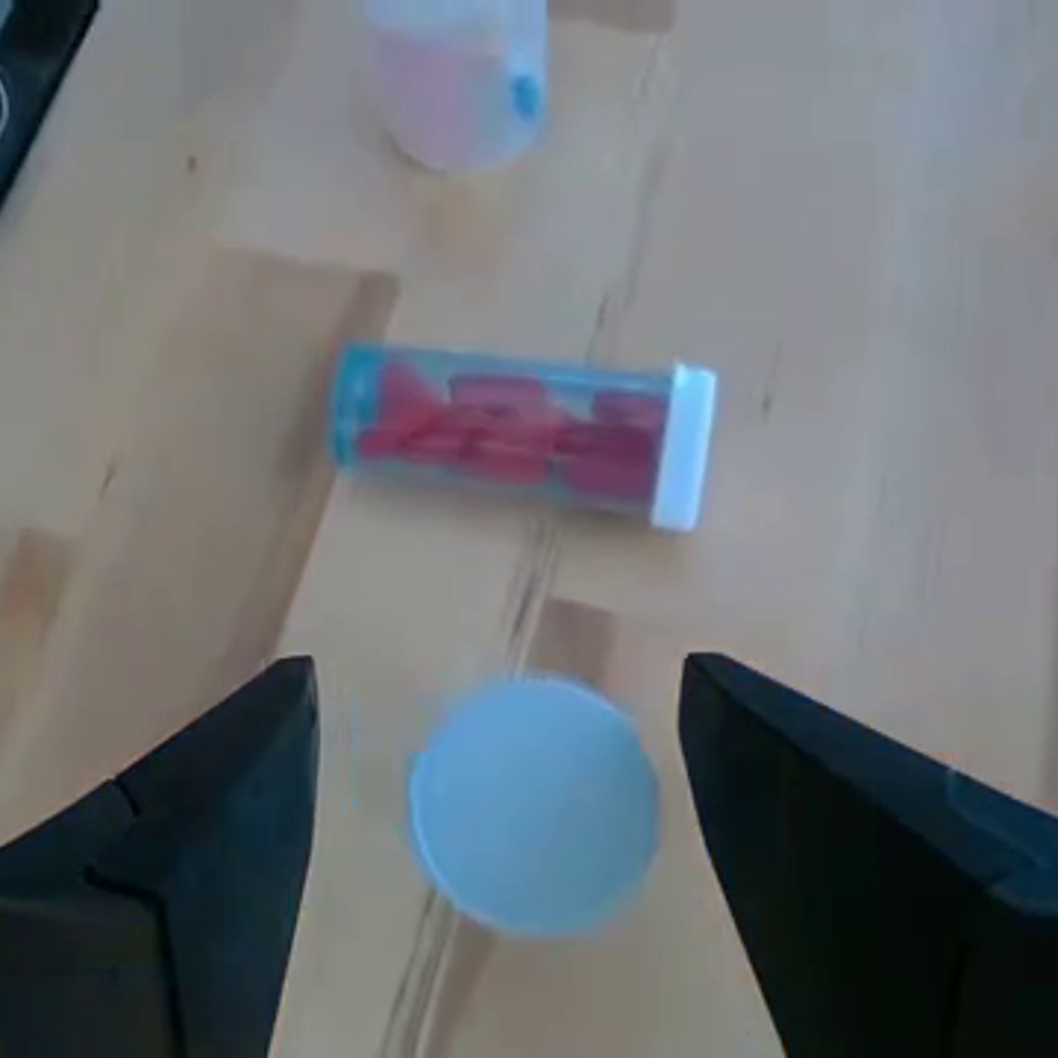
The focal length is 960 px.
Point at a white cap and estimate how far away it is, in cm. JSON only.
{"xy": [695, 383], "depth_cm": 15.3}
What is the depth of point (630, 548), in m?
0.17
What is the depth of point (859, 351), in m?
0.17
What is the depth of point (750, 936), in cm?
8.9
